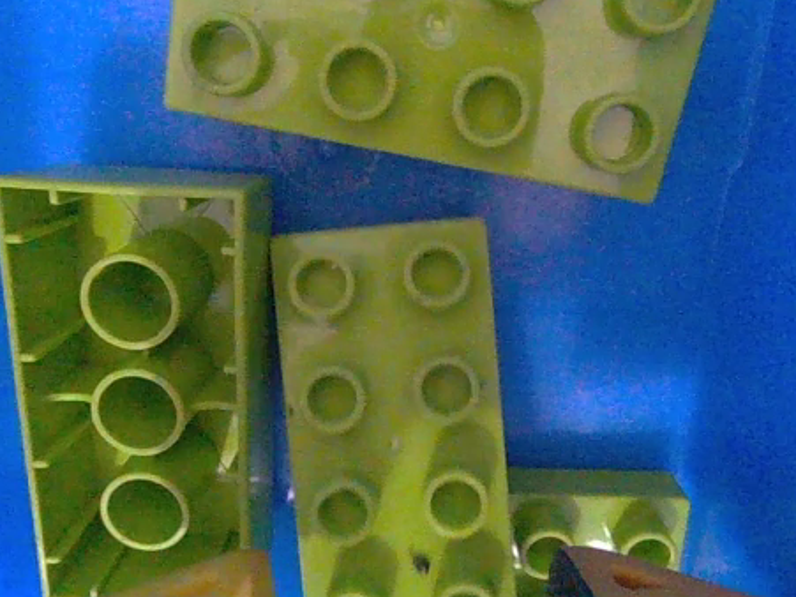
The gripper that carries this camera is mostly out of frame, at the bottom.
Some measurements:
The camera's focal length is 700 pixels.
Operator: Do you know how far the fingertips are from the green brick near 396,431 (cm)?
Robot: 2.4 cm
